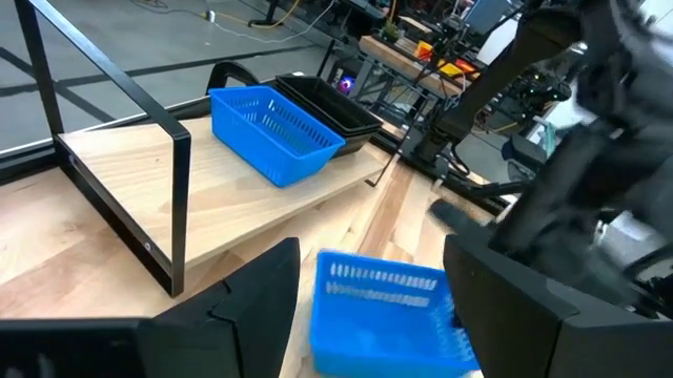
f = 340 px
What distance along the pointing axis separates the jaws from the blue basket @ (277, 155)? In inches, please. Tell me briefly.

11.3 inches more.

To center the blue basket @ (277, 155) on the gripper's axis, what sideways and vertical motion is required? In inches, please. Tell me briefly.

Shift 3.3 inches left and 1.5 inches down.

